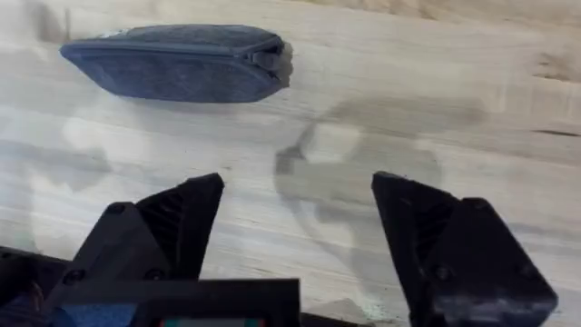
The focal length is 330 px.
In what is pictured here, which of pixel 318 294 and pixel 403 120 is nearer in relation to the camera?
pixel 403 120

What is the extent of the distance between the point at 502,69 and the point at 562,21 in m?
0.078

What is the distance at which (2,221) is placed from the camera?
458 millimetres

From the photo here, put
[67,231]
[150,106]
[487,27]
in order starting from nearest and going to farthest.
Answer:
1. [487,27]
2. [150,106]
3. [67,231]

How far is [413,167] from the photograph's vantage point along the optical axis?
1.303 feet

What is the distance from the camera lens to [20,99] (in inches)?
17.22

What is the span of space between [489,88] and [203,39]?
0.319 meters

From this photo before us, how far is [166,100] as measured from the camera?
41.8 centimetres

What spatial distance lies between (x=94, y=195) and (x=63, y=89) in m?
0.144

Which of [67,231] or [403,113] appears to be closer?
[403,113]

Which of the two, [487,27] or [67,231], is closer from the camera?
[487,27]

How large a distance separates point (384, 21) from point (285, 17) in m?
0.115

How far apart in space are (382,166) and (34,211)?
18.43 inches

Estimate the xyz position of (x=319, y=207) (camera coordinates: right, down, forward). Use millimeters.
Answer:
(31, 61, 413)

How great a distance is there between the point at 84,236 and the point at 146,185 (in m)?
0.116

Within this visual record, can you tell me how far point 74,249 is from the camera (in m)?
0.451

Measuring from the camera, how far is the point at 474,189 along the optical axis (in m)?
0.393

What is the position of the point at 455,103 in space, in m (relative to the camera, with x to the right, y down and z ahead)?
(0.186, -0.065, 0.385)

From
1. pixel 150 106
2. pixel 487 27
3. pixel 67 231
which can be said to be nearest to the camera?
pixel 487 27

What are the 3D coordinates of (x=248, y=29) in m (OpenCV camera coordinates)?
(-0.052, -0.147, 0.376)

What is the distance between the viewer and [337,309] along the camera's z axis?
0.424 m

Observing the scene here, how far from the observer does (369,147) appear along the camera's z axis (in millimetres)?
399

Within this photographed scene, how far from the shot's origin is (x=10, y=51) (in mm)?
432
